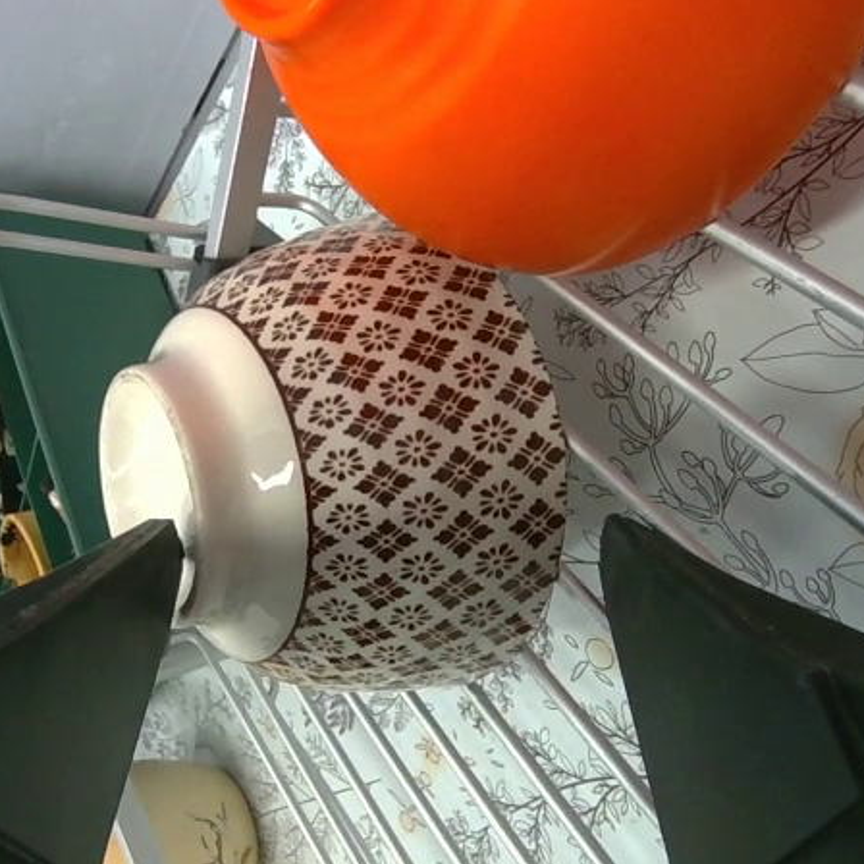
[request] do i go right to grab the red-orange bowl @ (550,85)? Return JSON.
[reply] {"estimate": true}
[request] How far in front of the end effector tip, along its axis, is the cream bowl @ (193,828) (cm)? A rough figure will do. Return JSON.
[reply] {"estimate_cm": 1}
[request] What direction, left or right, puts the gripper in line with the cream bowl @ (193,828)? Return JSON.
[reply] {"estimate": "left"}
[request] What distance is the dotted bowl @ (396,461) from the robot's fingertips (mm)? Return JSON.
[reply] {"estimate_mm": 22}
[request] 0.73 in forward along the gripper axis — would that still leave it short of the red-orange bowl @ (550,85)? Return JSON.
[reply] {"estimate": false}
